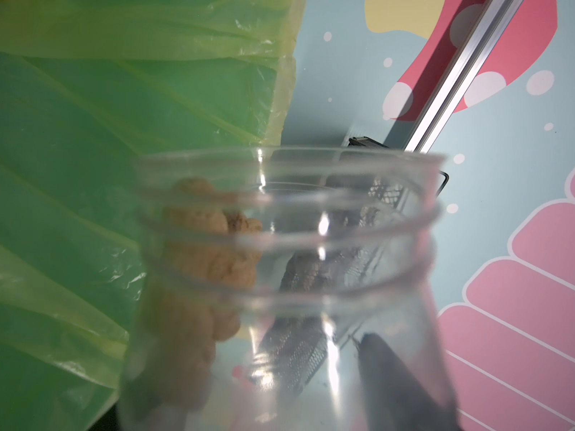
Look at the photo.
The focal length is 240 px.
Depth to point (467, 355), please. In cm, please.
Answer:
51.6 cm
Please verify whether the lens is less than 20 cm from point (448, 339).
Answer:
no
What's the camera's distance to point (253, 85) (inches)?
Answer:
5.6 in
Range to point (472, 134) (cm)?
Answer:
38.3 cm
